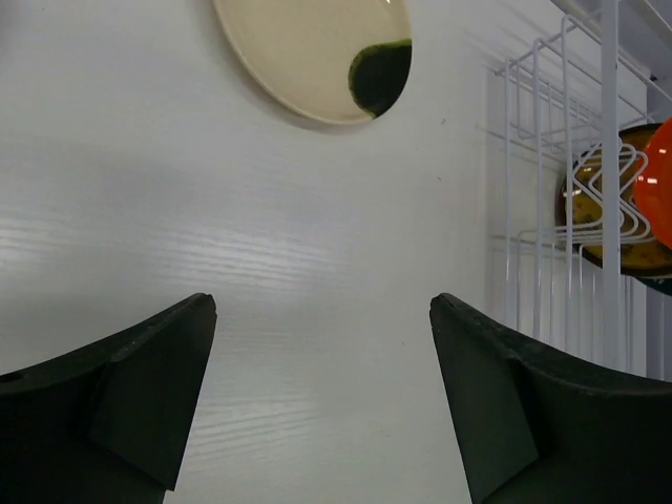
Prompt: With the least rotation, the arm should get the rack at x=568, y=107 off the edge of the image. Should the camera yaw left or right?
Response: Left.

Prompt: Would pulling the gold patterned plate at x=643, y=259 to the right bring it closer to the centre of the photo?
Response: No.

